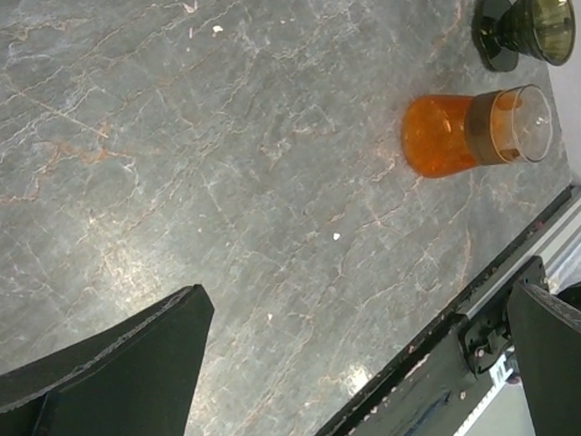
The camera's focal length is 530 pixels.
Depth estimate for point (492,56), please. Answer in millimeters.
Roughly 634 millimeters.
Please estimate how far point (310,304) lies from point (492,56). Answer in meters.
The distance is about 0.394 meters.
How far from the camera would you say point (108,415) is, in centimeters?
Somewhere near 9.4 centimeters.
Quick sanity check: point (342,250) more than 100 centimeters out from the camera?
no
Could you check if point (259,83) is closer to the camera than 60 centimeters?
yes
